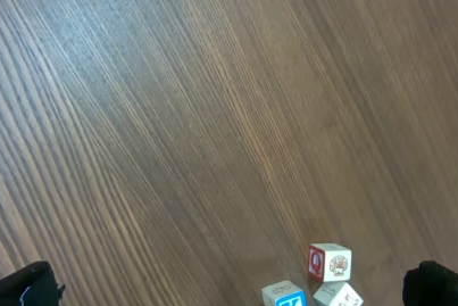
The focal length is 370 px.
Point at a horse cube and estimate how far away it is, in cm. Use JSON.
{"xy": [331, 257], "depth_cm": 35.0}
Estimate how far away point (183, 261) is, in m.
0.332
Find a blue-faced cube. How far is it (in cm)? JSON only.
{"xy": [283, 296], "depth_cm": 33.5}
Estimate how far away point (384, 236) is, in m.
0.411
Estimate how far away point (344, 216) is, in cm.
39.2
